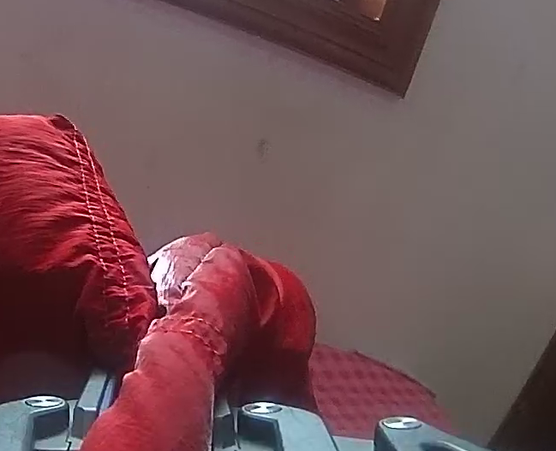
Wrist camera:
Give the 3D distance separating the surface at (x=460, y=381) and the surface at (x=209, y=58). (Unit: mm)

632 mm.

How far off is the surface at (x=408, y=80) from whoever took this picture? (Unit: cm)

73.7 cm.

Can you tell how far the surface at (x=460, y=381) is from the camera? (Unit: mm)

963 mm.

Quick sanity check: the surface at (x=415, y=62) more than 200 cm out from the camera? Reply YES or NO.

NO.

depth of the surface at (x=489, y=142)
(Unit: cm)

81.2 cm.

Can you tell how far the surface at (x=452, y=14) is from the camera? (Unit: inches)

28.5 in.

